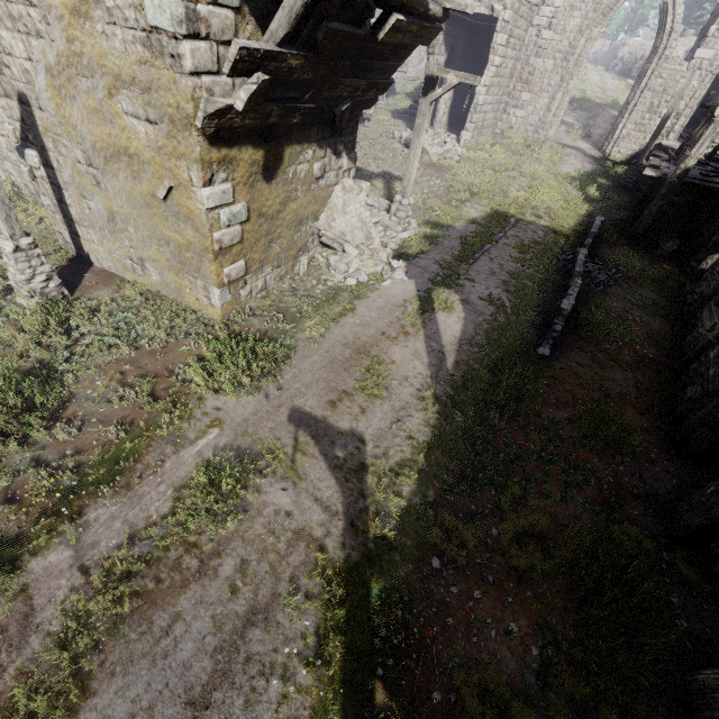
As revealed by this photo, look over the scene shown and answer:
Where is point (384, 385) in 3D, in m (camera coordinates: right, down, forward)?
(0.54, 0.56, 7.63)

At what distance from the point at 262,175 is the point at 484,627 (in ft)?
29.7

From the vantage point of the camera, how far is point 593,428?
24.1 feet

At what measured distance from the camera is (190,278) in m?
8.24

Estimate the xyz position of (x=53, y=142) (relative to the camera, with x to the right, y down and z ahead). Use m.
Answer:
(-6.74, -4.79, 7.91)

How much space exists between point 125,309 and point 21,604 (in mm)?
6130

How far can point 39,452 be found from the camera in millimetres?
5996

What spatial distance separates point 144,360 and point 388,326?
550cm

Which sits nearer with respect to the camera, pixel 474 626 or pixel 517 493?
pixel 474 626

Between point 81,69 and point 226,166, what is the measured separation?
2.89 meters

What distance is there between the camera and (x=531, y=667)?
4.62 metres

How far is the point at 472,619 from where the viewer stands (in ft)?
16.1

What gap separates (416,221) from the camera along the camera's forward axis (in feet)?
44.4

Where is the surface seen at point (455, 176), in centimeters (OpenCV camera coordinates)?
(459, -873, 1719)

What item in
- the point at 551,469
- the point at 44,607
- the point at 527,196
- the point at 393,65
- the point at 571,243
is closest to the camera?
the point at 44,607

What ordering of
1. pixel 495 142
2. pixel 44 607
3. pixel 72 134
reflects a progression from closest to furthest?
pixel 44 607 < pixel 72 134 < pixel 495 142

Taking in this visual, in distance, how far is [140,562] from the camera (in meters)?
4.84

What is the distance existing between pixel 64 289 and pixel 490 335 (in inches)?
417

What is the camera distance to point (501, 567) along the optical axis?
17.8ft

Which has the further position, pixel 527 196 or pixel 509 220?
pixel 527 196

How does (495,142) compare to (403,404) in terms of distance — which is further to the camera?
(495,142)

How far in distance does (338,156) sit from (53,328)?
8395mm

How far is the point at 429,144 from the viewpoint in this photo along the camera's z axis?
19891 millimetres
